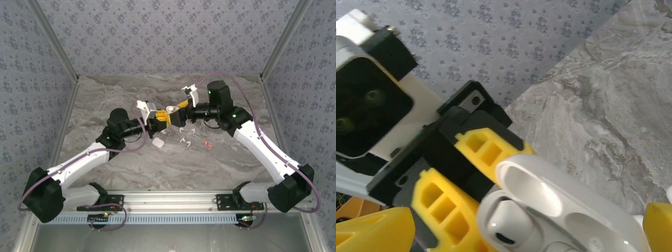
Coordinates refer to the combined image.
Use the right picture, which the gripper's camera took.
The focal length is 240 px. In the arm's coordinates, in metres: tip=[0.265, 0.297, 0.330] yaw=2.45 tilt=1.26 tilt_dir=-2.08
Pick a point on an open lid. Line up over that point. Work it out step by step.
Open lid: at (573, 208)
Spot straight below the gripper: (529, 215)
Offset right in the picture: about 0.021 m
Offset up in the picture: about -0.006 m (measured parallel to the ground, though from here the point appears above the landing spot)
Picture right, in the arm's axes = (cos(yaw), sin(yaw)) = (cos(2.45), sin(2.45)) = (-0.770, 0.638)
Picture up, in the arm's axes = (-sin(yaw), cos(yaw)) = (-0.638, -0.770)
Move = offset right * picture right + offset up * picture up = 0.021 * (-0.770, 0.638) + (-0.006) * (-0.638, -0.770) = (-0.012, 0.018) m
Goal = tip + move = (0.265, 0.297) + (-0.012, 0.018) = (0.253, 0.315) m
Distance to move = sqrt((-0.012)^2 + 0.018^2) = 0.022 m
Lined up before the move (within 0.02 m)? 0.022 >= 0.02, so no
